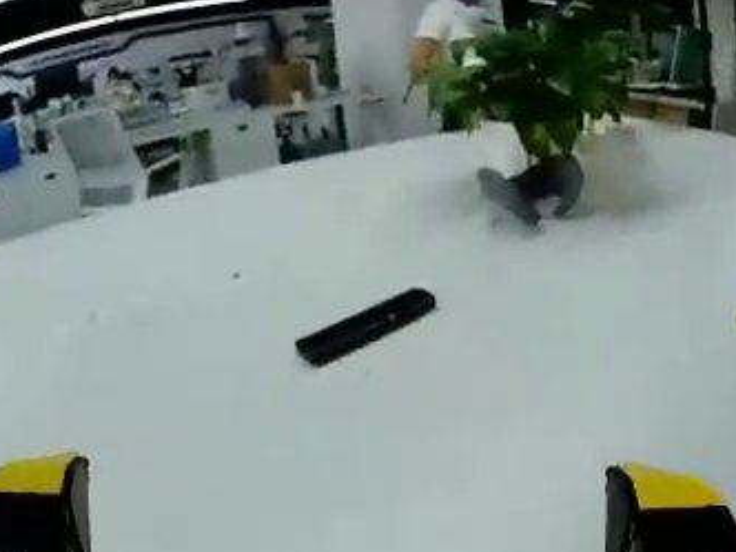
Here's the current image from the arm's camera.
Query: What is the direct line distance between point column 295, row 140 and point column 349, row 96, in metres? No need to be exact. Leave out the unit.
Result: 0.68
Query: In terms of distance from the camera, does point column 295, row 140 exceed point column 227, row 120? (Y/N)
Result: Y
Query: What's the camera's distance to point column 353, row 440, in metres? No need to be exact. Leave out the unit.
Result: 0.32
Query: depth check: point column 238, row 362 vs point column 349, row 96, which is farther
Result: point column 349, row 96
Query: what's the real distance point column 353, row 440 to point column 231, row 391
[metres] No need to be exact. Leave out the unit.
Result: 0.12
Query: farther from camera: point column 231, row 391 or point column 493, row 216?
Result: point column 493, row 216
